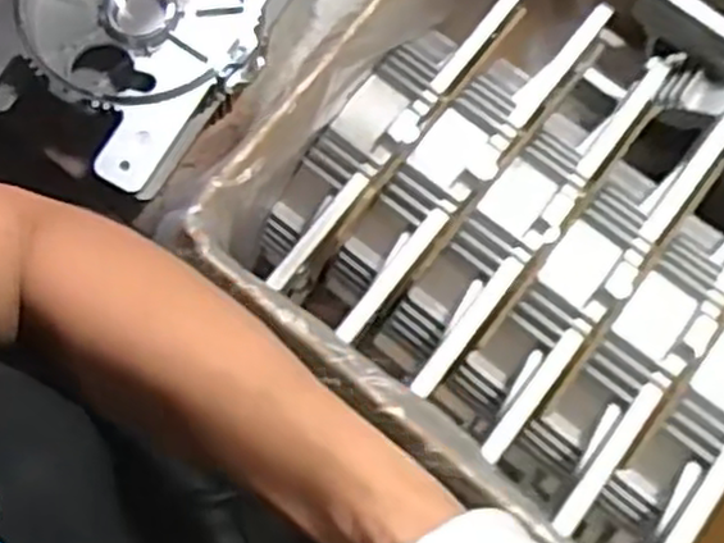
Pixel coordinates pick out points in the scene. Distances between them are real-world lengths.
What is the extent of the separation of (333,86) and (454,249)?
0.118m

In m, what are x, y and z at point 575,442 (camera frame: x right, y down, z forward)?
(0.118, 0.094, 0.531)

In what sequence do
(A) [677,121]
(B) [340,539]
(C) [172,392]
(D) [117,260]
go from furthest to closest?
(A) [677,121] → (D) [117,260] → (C) [172,392] → (B) [340,539]

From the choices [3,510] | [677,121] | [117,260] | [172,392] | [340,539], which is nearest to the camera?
[3,510]

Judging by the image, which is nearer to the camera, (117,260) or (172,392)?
(172,392)

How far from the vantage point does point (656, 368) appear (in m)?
0.510

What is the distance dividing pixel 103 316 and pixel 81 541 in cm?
7.9

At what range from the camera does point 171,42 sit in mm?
678

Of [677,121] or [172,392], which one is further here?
[677,121]

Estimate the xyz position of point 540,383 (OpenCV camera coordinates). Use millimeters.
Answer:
(96, 60, 515)

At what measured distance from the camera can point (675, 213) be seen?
0.539 metres

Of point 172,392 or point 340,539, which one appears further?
point 172,392

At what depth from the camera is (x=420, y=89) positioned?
0.532m

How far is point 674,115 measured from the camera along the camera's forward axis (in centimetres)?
59.4

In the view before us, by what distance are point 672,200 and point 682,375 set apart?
0.338 feet

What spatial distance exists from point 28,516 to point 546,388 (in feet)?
1.075

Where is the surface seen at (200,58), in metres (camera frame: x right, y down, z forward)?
(-0.128, -0.169, 0.683)

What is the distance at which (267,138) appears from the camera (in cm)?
43.1

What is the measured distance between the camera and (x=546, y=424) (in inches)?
20.94

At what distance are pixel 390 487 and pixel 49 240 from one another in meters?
0.162

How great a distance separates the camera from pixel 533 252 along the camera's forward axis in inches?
20.22

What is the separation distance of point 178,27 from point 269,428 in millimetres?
478

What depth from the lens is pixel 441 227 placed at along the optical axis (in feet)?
1.707
